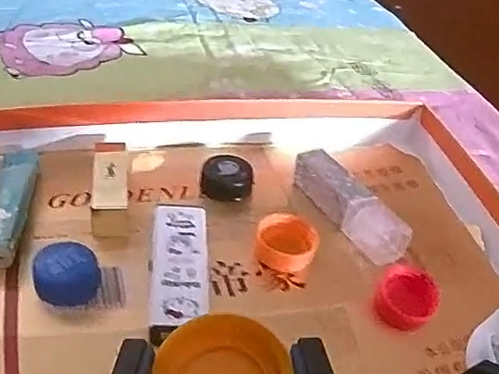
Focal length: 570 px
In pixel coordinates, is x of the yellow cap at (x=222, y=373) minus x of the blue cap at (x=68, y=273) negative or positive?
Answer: Positive.
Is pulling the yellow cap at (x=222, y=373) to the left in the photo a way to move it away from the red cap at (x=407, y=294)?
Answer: Yes.
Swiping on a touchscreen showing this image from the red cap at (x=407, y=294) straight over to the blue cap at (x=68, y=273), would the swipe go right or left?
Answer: Left.
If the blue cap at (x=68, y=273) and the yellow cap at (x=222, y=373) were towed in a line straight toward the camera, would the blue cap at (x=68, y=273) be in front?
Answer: No.
